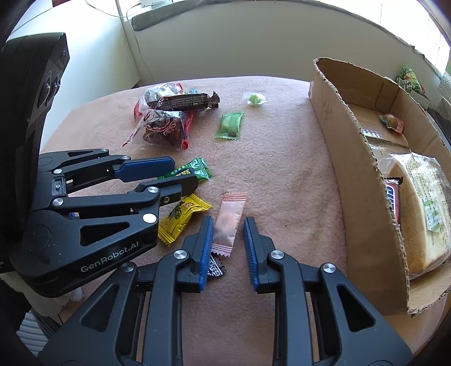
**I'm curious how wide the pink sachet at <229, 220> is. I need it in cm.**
1.7 cm

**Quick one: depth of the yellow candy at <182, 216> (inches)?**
5.0 in

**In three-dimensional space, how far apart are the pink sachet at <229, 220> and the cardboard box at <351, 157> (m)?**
0.098 m

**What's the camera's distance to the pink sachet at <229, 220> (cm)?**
12.3 cm

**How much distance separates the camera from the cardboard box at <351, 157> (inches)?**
3.8 in

